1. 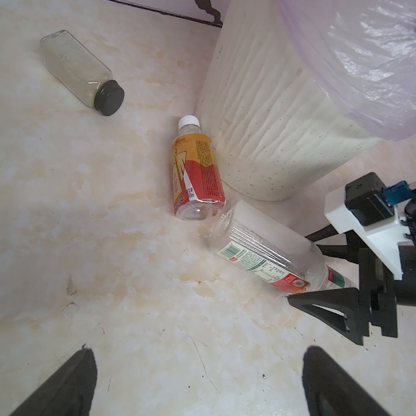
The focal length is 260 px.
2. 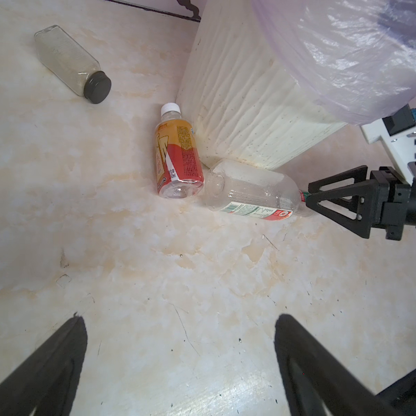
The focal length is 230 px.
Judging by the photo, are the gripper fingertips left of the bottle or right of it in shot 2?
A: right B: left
A

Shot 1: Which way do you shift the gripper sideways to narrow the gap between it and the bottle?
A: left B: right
A

